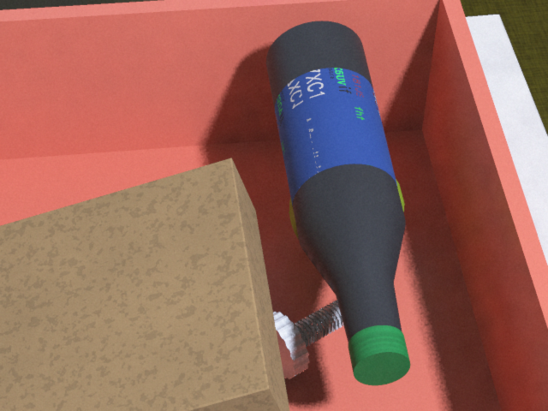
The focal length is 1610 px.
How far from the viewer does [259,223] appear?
1.023m

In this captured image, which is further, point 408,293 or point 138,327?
point 408,293

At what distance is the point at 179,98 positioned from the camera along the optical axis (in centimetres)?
103.5

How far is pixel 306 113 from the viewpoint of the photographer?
0.914 m

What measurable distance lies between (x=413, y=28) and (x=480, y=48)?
144mm

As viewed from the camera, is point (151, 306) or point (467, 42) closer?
point (151, 306)

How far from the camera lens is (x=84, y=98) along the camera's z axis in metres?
1.024

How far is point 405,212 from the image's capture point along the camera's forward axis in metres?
1.033

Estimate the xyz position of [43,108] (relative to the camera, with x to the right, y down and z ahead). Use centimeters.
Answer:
(-14.7, -6.2, 102.5)

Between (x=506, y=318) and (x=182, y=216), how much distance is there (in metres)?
0.195

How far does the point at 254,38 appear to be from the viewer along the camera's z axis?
1006 millimetres

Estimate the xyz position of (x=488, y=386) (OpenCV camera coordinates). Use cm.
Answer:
(12.5, 10.6, 94.0)

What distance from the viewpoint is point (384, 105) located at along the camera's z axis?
1.065 metres

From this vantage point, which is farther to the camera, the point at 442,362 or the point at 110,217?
the point at 442,362

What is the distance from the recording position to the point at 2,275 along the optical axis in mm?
853

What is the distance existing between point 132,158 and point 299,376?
206 millimetres

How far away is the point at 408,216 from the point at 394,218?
0.516 ft

